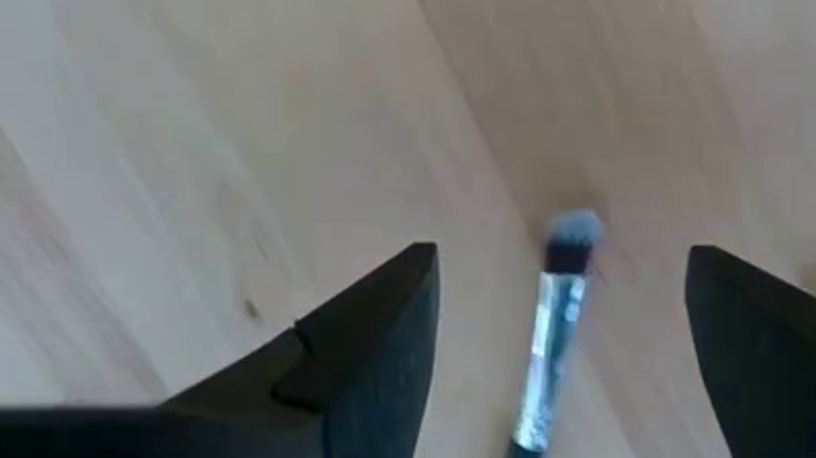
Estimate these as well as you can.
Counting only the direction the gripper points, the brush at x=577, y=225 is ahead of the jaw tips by 3 cm.
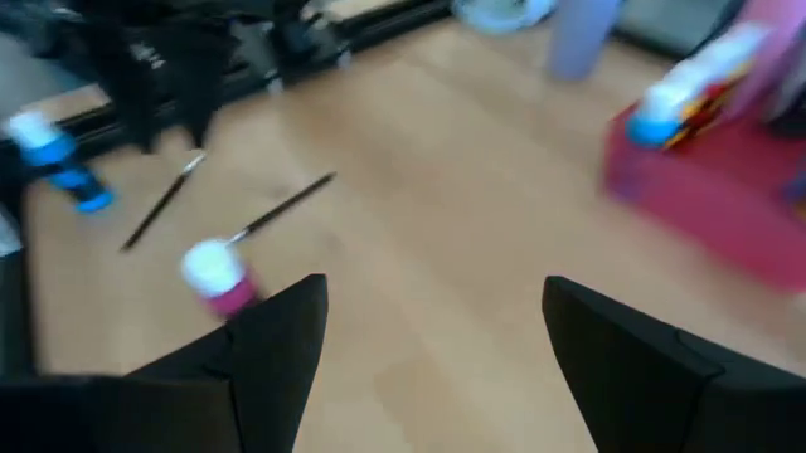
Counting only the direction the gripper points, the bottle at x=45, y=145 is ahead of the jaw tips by 26 cm.
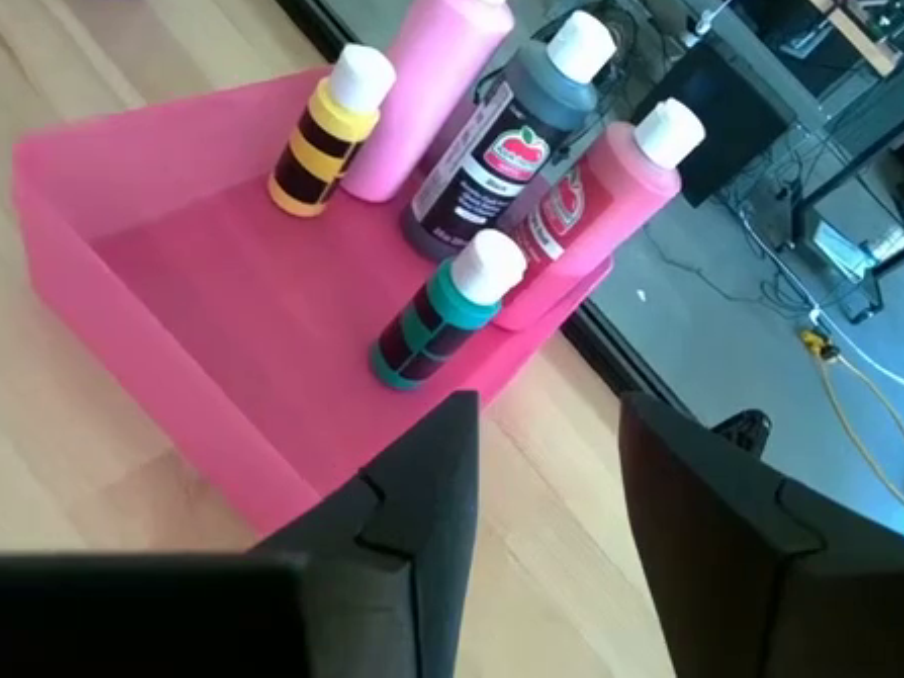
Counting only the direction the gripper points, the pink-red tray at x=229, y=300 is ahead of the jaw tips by 20 cm.
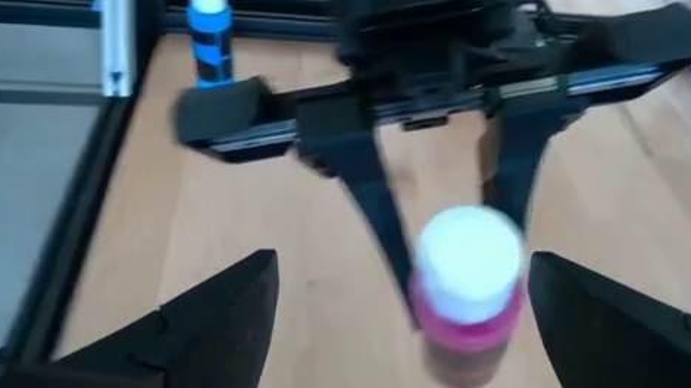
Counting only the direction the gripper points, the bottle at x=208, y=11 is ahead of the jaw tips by 31 cm.
